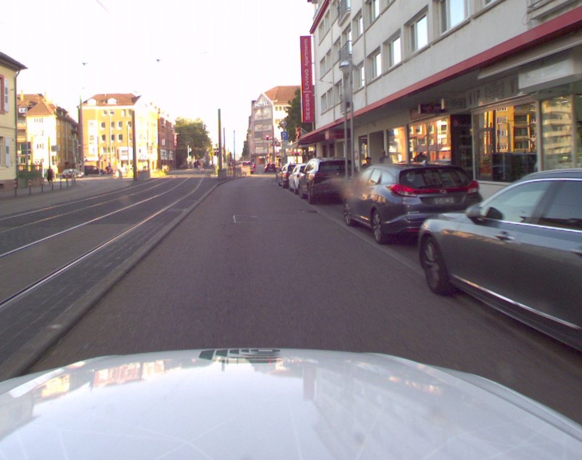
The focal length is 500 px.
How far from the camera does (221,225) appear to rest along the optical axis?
40.4ft

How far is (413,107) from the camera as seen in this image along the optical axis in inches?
749

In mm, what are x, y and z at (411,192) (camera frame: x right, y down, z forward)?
(1966, -649, 8571)

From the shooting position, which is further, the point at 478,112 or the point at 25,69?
the point at 25,69

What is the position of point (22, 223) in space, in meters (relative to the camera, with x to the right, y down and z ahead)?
(-7.21, -0.15, 12.63)

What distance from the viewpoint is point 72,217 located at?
539 inches

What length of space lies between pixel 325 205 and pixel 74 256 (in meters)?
10.7

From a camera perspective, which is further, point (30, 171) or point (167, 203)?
point (30, 171)

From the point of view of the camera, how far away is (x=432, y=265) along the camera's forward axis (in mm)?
6234

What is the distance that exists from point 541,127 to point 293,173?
46.5ft

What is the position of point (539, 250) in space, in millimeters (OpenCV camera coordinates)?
(1839, 128, 4042)

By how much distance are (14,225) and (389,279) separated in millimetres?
9960

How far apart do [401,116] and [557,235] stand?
17780mm

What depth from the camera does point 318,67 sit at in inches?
1608

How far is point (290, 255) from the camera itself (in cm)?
842

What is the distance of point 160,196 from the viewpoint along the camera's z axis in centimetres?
2283

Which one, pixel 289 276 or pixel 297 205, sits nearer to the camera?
pixel 289 276

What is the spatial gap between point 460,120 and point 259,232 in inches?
407

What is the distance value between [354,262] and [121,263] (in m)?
3.50

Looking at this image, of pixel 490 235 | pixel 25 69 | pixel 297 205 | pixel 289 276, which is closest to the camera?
pixel 490 235

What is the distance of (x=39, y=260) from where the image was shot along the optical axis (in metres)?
7.46

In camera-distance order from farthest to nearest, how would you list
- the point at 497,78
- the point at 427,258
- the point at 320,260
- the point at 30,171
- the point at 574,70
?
the point at 30,171 > the point at 497,78 > the point at 574,70 > the point at 320,260 > the point at 427,258

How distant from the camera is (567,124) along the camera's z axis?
1071cm
